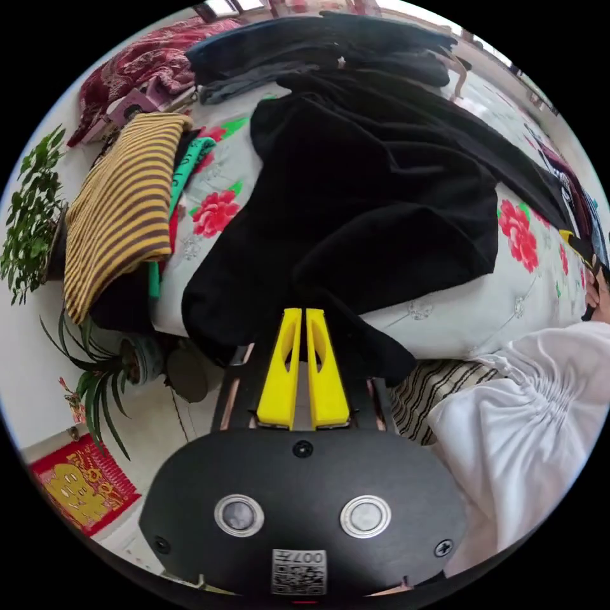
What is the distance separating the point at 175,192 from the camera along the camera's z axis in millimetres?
200

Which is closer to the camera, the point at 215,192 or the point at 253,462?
the point at 253,462

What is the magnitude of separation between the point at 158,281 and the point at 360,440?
33.7 centimetres

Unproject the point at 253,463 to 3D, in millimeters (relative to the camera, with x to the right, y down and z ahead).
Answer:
(-16, 46, 41)

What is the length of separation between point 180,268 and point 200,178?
6.91 inches

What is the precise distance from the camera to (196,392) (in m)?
0.803

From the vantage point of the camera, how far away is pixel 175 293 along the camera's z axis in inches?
9.13

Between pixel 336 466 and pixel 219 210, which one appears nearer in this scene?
pixel 336 466

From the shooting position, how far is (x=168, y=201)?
0.558 ft

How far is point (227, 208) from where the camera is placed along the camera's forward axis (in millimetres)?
227

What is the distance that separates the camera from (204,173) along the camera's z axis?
236 millimetres

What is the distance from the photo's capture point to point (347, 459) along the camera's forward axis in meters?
0.043

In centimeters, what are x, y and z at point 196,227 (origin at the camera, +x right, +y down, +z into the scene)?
(-17.4, -13.1, 23.2)

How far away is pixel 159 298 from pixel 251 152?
0.949 ft

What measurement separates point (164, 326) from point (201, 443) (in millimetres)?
287

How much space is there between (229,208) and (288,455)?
28.9 centimetres

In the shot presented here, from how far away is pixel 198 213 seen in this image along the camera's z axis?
23.4cm

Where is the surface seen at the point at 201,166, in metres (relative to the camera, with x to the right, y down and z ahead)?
(-0.201, -0.272, 0.237)

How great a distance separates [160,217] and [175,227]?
9.7 cm

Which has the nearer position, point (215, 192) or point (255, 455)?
point (255, 455)

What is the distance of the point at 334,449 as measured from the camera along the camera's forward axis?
0.045 meters
